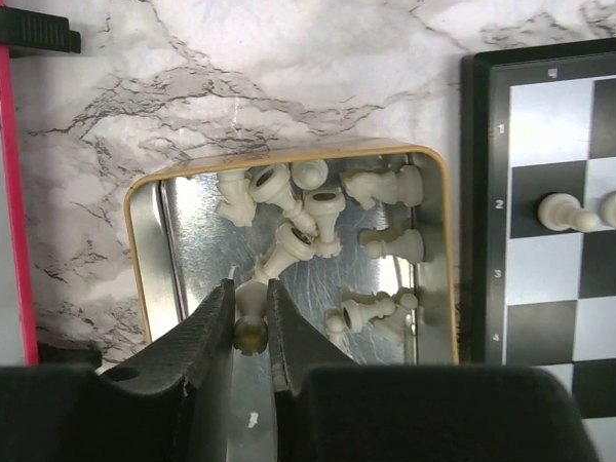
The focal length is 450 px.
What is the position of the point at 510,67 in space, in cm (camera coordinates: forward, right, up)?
(18.3, 8.0, 6.5)

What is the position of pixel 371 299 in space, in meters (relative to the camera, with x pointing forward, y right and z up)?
(0.218, 0.030, -0.033)

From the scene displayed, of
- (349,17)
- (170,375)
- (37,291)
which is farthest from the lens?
(37,291)

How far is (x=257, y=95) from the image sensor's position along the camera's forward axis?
0.642 ft

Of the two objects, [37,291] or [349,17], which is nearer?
[349,17]

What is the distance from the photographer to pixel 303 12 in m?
0.19

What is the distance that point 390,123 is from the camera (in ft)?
0.66

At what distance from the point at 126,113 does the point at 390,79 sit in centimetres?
11.8

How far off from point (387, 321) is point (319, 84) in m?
0.11

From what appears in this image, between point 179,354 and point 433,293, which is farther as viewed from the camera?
point 433,293

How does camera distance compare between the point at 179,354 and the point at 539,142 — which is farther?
the point at 539,142

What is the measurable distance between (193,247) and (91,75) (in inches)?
3.51

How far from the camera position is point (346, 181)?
0.19m

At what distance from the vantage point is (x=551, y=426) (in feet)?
0.11

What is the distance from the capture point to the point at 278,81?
0.639 ft

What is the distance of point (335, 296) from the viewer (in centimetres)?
22.0

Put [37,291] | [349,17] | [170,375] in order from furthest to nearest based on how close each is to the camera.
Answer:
[37,291], [349,17], [170,375]

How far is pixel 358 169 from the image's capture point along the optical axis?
7.97 inches

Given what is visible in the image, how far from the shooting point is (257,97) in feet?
0.64

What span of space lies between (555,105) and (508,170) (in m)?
0.03

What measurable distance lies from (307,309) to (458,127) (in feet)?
0.36

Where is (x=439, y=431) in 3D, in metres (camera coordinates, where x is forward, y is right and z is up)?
(0.032, 0.009, -0.014)

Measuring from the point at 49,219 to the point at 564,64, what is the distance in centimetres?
23.4
